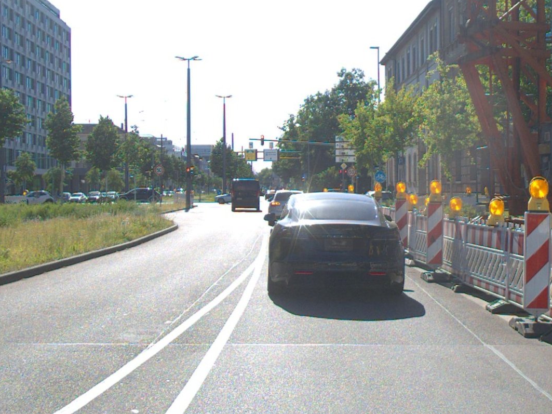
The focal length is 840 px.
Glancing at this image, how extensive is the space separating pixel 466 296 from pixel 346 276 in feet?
6.84

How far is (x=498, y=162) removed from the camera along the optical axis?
1565cm

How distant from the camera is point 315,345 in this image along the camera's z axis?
27.1 ft

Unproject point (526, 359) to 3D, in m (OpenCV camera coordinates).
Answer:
(2.33, 1.35, 7.69)

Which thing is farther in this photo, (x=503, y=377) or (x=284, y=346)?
(x=284, y=346)

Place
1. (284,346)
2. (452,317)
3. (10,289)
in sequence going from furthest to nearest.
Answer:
(10,289)
(452,317)
(284,346)

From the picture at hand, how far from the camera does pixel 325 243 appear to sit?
1105 cm

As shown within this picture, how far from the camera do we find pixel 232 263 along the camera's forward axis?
17260 mm

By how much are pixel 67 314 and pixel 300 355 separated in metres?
3.70

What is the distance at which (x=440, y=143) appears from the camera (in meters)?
29.8

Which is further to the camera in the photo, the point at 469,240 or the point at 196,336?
the point at 469,240

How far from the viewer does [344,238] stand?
428 inches

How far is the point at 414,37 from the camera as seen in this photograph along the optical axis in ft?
196

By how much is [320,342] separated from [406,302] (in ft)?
10.5

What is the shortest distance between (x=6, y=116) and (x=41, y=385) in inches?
1001

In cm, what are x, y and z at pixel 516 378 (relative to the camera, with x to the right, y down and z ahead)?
(200, 136, 689)

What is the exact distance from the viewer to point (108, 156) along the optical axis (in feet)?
164

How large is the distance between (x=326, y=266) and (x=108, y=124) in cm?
4080

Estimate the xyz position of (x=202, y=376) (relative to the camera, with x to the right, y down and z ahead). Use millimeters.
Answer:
(-604, 1348, 7091)

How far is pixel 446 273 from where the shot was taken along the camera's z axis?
14.3m

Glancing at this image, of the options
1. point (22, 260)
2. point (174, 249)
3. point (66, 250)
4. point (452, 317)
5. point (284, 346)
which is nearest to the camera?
point (284, 346)

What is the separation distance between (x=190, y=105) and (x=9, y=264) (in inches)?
2339

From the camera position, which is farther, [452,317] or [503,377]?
[452,317]
